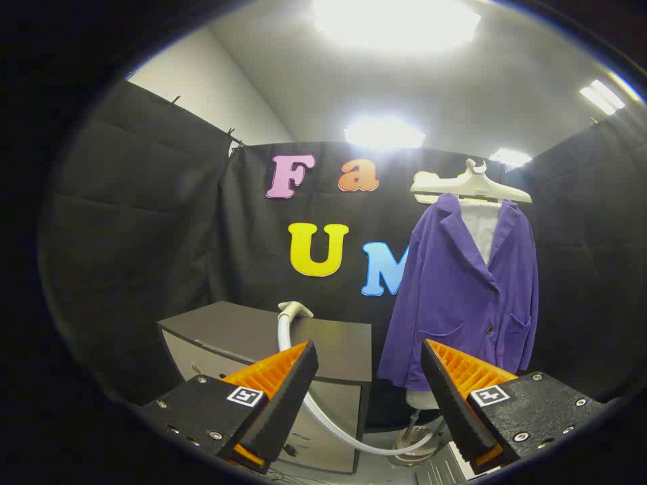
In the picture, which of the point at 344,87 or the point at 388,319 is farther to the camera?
the point at 344,87

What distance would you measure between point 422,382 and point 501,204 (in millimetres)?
591

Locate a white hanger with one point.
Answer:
(472, 182)

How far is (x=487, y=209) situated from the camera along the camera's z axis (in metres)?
0.459

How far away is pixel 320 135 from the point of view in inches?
119.10

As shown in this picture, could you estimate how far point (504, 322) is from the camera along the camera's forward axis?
1.193 feet

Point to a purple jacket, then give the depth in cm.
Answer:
[464, 296], 43.0 cm

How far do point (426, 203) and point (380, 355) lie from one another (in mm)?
949

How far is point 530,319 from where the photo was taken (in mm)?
348

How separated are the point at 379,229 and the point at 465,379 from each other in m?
1.055

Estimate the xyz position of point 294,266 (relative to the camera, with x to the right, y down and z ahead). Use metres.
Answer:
(-0.154, 0.138, 1.125)

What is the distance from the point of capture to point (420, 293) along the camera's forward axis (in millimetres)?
470

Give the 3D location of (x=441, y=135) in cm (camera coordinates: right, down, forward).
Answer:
(156.4, -180.5, 246.3)

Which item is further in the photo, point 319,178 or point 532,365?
point 319,178

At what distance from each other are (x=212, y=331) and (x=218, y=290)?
2.368 feet

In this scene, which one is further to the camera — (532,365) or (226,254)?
(226,254)

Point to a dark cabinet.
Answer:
(249,333)

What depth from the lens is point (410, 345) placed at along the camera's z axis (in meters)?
0.463

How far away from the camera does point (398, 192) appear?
43.39 inches

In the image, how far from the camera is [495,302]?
39.0cm
